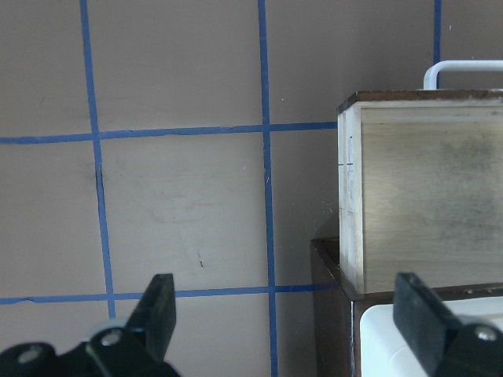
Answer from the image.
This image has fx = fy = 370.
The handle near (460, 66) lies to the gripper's right.
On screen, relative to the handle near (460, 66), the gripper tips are lower.
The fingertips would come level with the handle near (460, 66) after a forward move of 23.9 centimetres.
